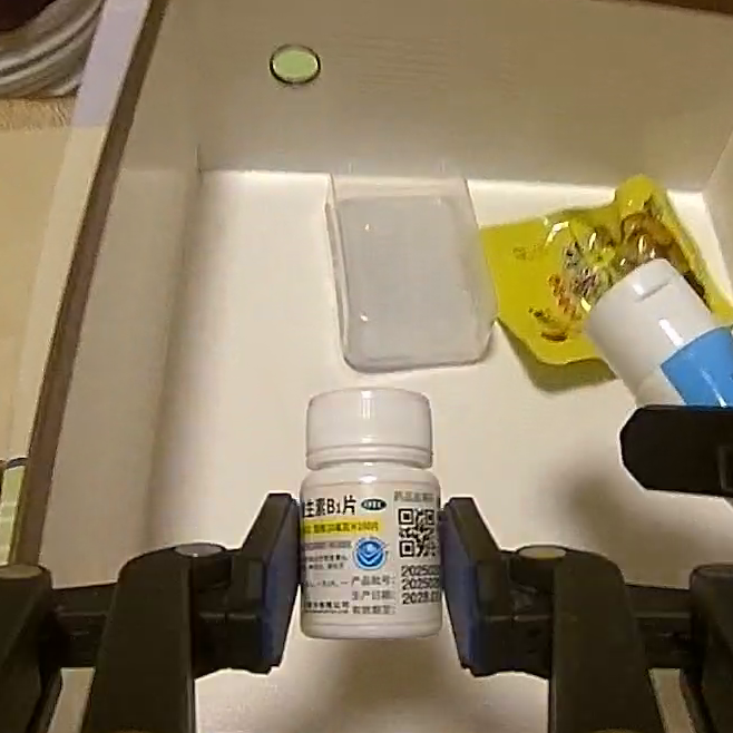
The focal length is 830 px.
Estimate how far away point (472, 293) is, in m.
0.330
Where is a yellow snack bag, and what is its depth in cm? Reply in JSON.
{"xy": [558, 263], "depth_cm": 33.1}
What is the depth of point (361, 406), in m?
0.144
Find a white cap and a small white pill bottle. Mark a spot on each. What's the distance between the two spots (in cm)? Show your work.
White cap: at (360, 423), depth ≈ 14.2 cm
Small white pill bottle: at (367, 494), depth ≈ 13.7 cm
Gap in the image plane ≈ 1.1 cm
Depth gap = 14.2 − 13.7 = 0.5 cm
Straight-line distance = √(gap in the image plane² + depth gap²) = √(1.1² + 0.5²) = 1.2 cm
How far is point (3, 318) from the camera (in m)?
0.628
